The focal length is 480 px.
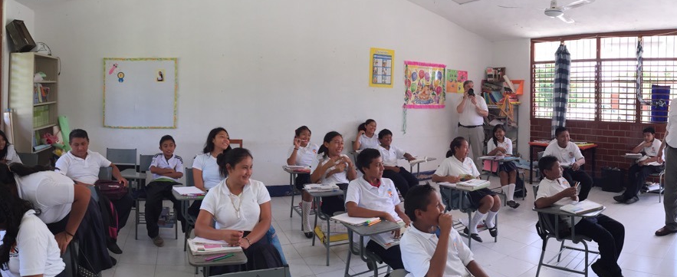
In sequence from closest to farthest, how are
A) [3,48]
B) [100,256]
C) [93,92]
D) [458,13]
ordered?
1. [100,256]
2. [3,48]
3. [93,92]
4. [458,13]

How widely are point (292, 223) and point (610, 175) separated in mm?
5353

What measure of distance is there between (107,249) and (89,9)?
393cm

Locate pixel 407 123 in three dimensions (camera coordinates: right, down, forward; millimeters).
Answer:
(1193, -264, 8275)

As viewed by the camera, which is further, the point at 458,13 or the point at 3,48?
the point at 458,13

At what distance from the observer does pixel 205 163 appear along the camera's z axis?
4.68 meters

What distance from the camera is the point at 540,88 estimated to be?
29.7ft

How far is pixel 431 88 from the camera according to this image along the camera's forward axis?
28.0 feet

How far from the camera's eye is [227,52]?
6.86m

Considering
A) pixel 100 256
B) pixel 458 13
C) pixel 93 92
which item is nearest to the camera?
pixel 100 256

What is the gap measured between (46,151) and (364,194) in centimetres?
447

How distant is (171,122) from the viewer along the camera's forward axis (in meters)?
6.73

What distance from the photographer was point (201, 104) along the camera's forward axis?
680cm

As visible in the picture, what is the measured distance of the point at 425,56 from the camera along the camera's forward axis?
8.41 m

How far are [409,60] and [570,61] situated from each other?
2993mm

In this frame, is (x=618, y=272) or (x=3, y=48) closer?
(x=618, y=272)

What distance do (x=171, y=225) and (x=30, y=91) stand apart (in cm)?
232

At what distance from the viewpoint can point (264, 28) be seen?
7012 mm

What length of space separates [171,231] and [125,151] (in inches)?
70.9

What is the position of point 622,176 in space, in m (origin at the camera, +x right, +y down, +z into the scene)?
(4.56, 0.60, 7.66)

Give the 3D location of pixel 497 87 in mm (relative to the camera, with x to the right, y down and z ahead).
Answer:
(3056, -983, 9173)

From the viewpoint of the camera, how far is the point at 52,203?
2.78 m

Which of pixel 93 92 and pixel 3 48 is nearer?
pixel 3 48
